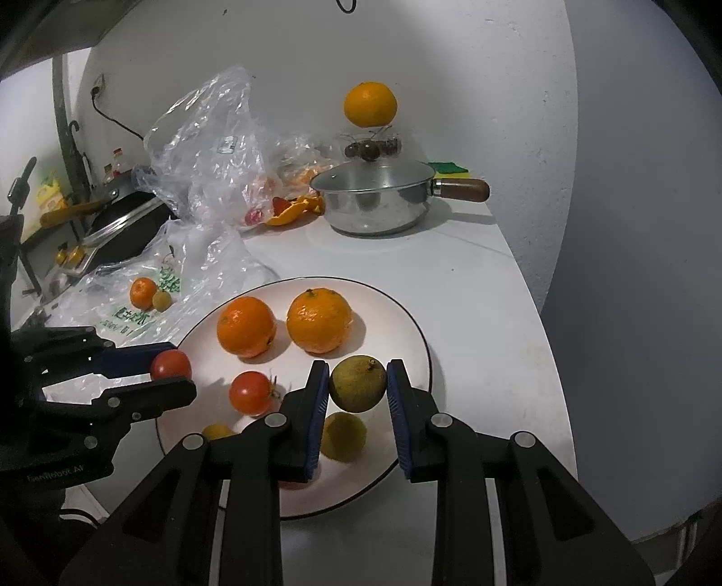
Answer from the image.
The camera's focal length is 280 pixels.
**Which direction in the image, down or up, should the steel pot at [377, 198] be moved toward the orange at [319, 318]?**
down

**The steel pot at [377, 198] won't move. To reach it, does the yellow-green fruit at [357, 387] go up or down in the image?**
up

**Benchmarked against the orange at [319, 318], is the steel pot at [377, 198] farther or closer from the viewer's standpoint?**
farther

**Is the orange at [319, 318] less broad than 0.7 inches?**
Nope.

**Can you tell whether the steel pot at [377, 198] is farther from the camera or closer to it than the white plate at [384, 332]?**
farther

**i need to know: does the white plate at [384, 332] go farther from the camera or closer to the camera when it's moved to the yellow-green fruit at [357, 387]?**
closer

